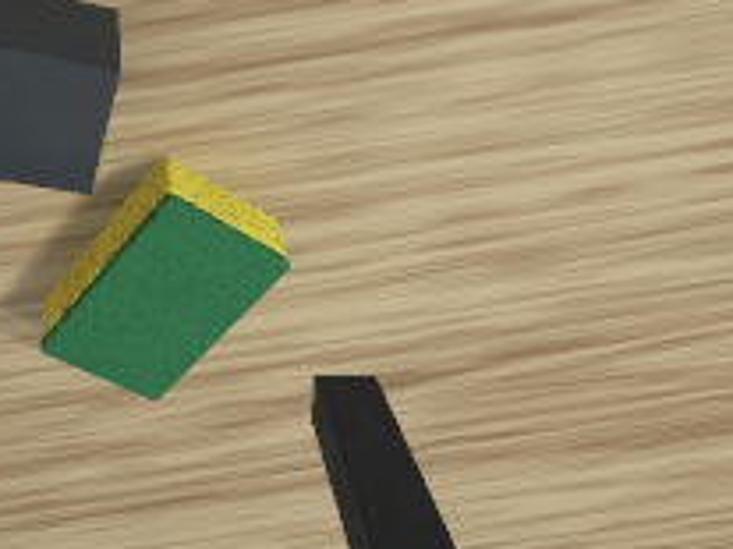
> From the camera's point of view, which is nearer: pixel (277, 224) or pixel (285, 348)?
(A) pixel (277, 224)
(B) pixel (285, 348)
A
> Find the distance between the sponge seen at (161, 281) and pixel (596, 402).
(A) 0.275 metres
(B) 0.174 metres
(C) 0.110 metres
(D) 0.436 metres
A
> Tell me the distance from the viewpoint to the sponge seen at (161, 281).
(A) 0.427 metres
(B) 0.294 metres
B
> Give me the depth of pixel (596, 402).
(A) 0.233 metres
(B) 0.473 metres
B
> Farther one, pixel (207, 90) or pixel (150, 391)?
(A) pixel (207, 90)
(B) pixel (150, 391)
B
